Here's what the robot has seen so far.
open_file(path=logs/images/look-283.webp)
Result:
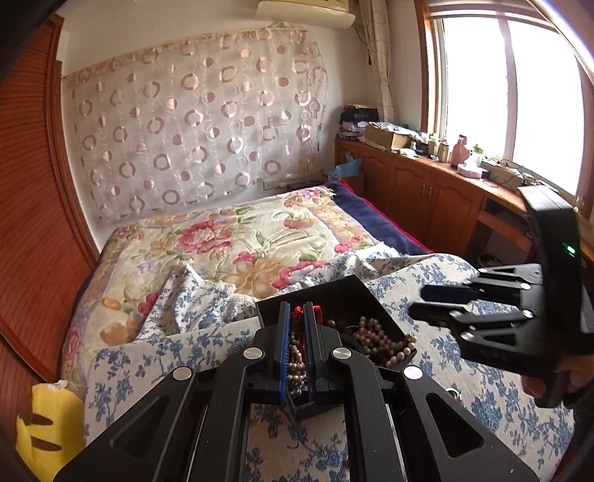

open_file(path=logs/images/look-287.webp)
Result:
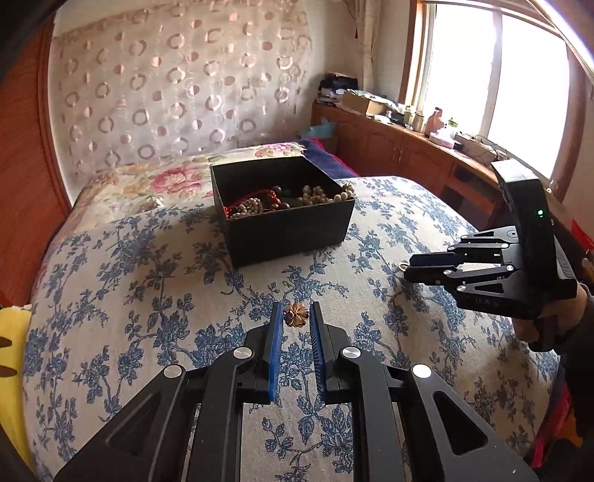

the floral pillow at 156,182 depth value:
3.1 feet.
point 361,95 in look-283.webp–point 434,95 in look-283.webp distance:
2.6 feet.
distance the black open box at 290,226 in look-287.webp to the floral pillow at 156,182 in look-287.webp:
3.4 feet.
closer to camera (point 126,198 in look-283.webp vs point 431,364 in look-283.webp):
Point 431,364 in look-283.webp.
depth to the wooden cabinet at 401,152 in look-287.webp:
4.2 feet.
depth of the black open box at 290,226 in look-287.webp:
0.7 feet.
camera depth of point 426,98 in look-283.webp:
4.3 feet.
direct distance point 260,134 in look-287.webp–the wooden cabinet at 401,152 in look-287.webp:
4.2 feet.
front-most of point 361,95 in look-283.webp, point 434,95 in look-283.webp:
Point 434,95 in look-283.webp.
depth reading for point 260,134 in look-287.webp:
6.3 feet.
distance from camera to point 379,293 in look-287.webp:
0.7 feet.
